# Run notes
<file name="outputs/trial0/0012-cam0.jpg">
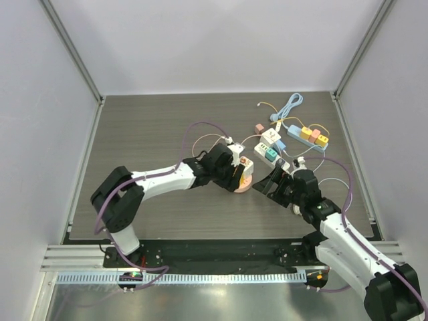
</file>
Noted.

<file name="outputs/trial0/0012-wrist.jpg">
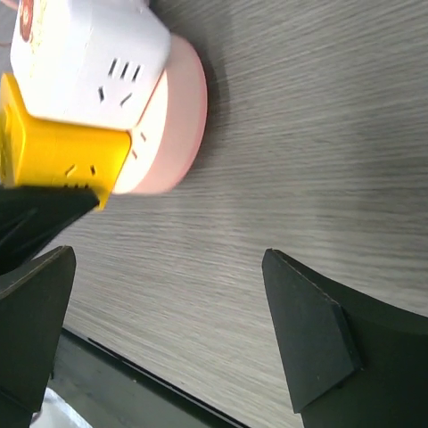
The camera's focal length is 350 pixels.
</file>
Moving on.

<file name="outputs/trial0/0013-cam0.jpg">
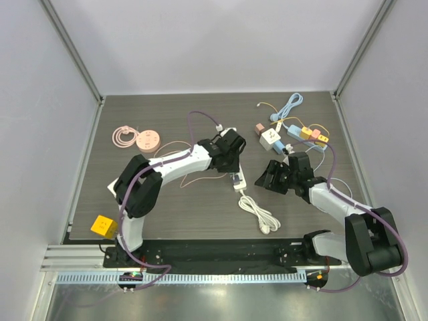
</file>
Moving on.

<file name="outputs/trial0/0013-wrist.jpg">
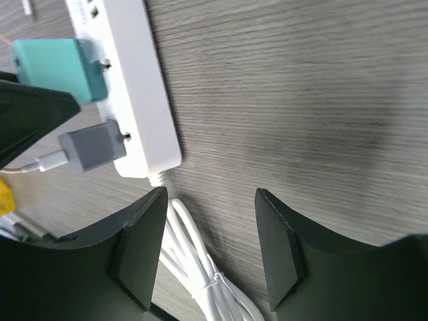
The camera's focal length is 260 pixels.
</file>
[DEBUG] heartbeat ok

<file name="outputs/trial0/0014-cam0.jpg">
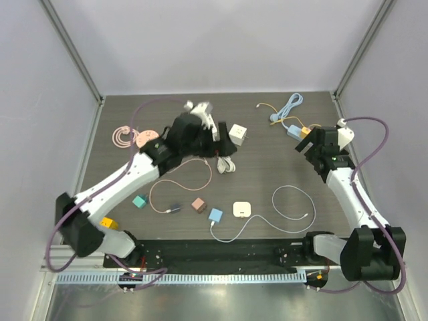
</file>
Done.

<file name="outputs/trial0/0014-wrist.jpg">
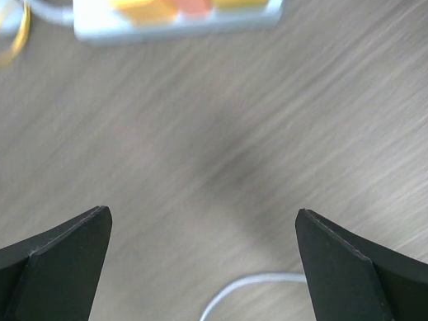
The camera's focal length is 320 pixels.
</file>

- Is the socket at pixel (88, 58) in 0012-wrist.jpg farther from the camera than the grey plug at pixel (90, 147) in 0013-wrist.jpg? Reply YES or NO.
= NO
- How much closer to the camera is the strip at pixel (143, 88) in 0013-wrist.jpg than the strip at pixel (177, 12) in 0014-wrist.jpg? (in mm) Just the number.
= 61
